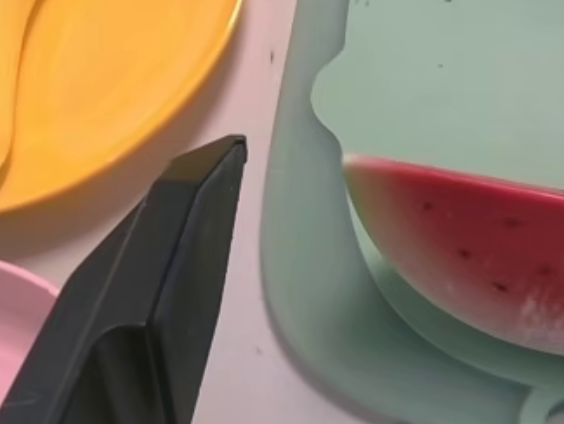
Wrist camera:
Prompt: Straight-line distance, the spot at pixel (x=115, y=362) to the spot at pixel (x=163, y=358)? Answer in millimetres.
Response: 6 mm.

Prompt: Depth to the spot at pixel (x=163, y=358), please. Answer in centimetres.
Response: 8.7 cm.

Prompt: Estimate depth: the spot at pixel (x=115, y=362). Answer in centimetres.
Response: 8.4 cm.

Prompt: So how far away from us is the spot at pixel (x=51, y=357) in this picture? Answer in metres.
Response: 0.080 m.

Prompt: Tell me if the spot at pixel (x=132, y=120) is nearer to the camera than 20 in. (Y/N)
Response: Y.

